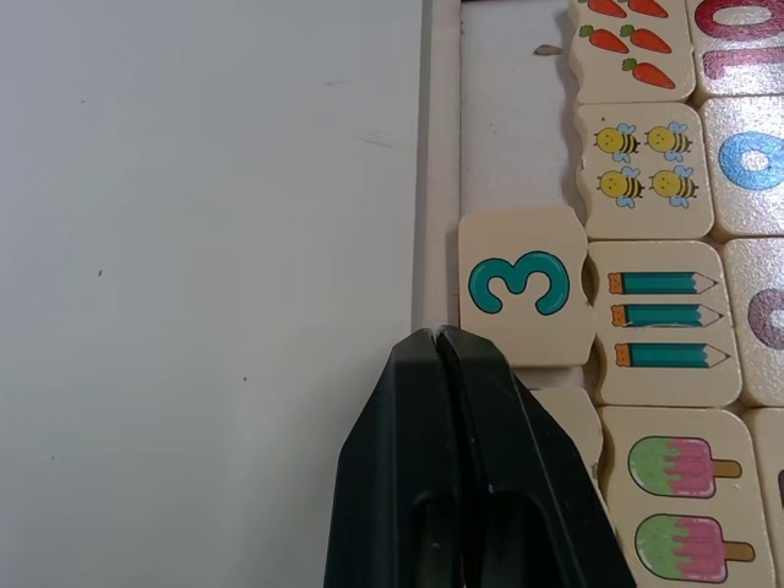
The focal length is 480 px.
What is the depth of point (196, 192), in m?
0.132
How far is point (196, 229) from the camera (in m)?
0.128
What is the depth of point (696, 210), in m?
0.107
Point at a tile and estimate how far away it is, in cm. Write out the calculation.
Pixel: (523, 300)
Edge pixels: (521, 210), (529, 366)
Span in pixels = √((529 - 521)² + (366 - 210)²) = 156 px
Physical span ≈ 3.6 cm
Distance from the camera = focal length × physical span / span in pixels = 480 × 3.6 / 156 = 11.1 cm
